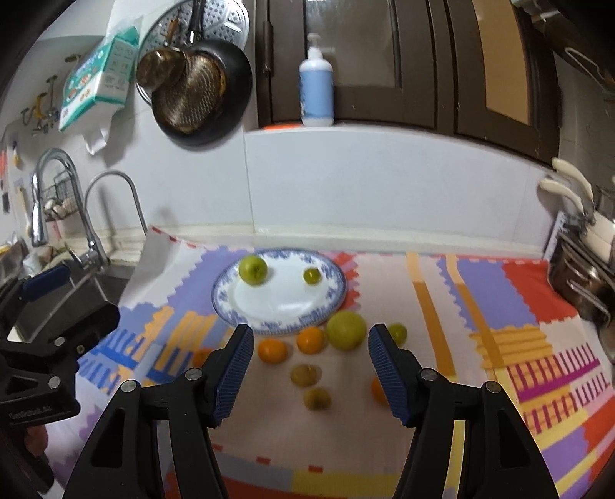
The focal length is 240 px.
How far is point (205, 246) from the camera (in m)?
0.500
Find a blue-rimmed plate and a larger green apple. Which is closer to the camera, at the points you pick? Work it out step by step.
Blue-rimmed plate: at (230, 307), depth ≈ 33.9 cm
Larger green apple: at (253, 270), depth ≈ 37.6 cm
Depths: 33.9 < 37.6
Closer to the camera: blue-rimmed plate
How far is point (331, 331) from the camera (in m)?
0.269
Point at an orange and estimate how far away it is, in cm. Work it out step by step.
Location: (309, 340)
Opposite edges: (296, 344), (325, 337)
Size in the image = √((325 - 296)² + (344 - 337)²) = 30 px
Real size ≈ 3.5 cm
Depth = focal length · real size / size in the image = 240 · 3.5 / 30 = 28.0 cm
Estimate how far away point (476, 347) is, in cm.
25.7
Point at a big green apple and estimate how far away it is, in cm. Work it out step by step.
Location: (346, 329)
Opposite edges: (331, 345), (361, 316)
Size in the image = √((361 - 331)² + (345 - 316)²) = 42 px
Real size ≈ 4.9 cm
Depth = focal length · real size / size in the image = 240 · 4.9 / 42 = 28.0 cm
